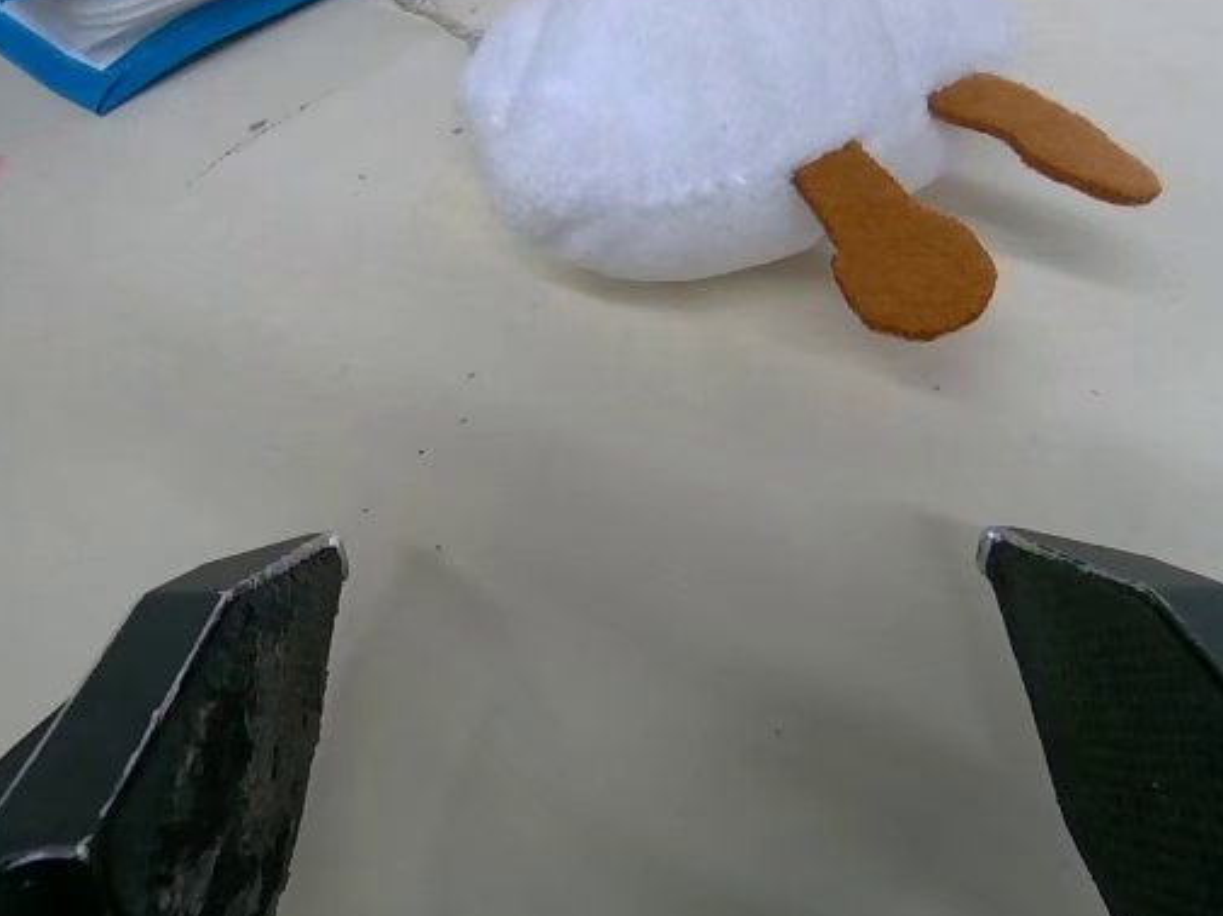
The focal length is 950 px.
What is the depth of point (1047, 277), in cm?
15.9
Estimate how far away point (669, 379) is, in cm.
14.7
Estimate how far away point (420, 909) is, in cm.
10.1
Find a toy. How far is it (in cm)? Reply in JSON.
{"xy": [727, 83], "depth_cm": 13.5}
